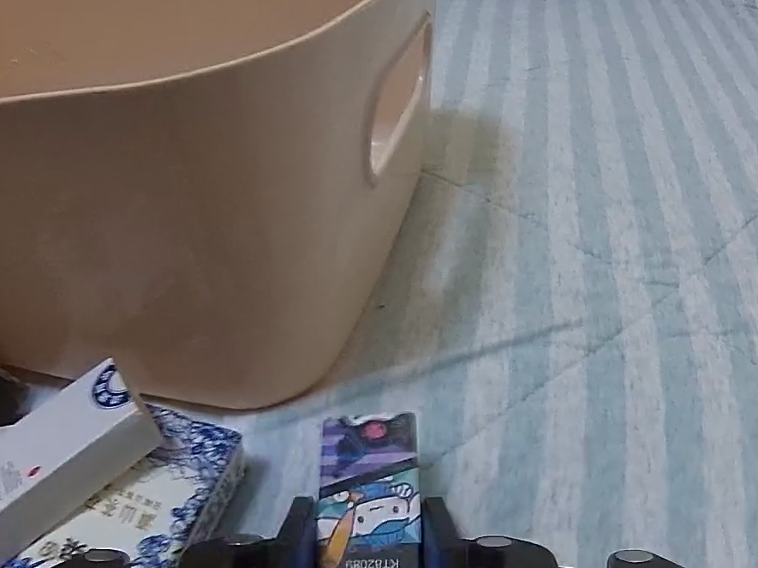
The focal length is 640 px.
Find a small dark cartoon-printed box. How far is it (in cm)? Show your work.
Pixel: (371, 487)
Opposite edges: (317, 510), (419, 508)
Apparent size = sqrt((419 - 317)^2 + (510 - 508)^2) = 102 px
Actual size: about 2.1 cm
Depth = focal length * actual size / apparent size = 640 * 2.1 / 102 = 13.2 cm
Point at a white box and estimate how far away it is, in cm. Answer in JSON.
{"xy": [32, 475], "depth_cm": 14.3}
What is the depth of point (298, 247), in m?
0.156
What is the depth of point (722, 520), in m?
0.155
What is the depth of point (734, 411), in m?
0.177
